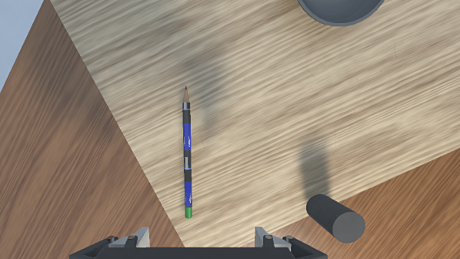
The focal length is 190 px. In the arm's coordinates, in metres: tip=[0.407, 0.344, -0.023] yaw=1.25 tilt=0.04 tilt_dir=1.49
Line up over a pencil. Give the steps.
Pencil: at (187, 155)
Spot straight below the gripper: (203, 206)
Error right in the image ≈ -0.016 m
Error up in the image ≈ 0.062 m
Image right, in the arm's axes = (cos(yaw), sin(yaw)) = (cos(1.25), sin(1.25)) = (0.315, 0.949)
Image up, in the arm's axes = (-sin(yaw), cos(yaw)) = (-0.949, 0.315)
Move = error right × image right + error up × image up = -0.016 × (0.315, 0.949) + 0.062 × (-0.949, 0.315) = (-0.064, 0.004) m
Goal = tip + move = (0.407, 0.344) + (-0.064, 0.004) = (0.343, 0.348) m
Length of the move = √((-0.064)² + 0.004²) = 0.064 m
Lined up before moving (within 0.02 m)? 0.064 ≥ 0.02, so no
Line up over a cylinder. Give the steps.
Cylinder: at (336, 218)
Spot straight below the gripper: (203, 206)
Error right in the image ≈ 0.126 m
Error up in the image ≈ 0.007 m (measured in the arm's xy plane; from this camera angle, the point appears below the landing spot)
Image right, in the arm's axes = (cos(yaw), sin(yaw)) = (cos(1.25), sin(1.25)) = (0.315, 0.949)
Image up, in the arm's axes = (-sin(yaw), cos(yaw)) = (-0.949, 0.315)
Move = error right × image right + error up × image up = 0.126 × (0.315, 0.949) + 0.007 × (-0.949, 0.315) = (0.033, 0.122) m
Goal = tip + move = (0.407, 0.344) + (0.033, 0.122) = (0.440, 0.466) m
Length of the move = √(0.033² + 0.122²) = 0.126 m
Lined up before moving (within 0.02 m)? 0.126 ≥ 0.02, so no
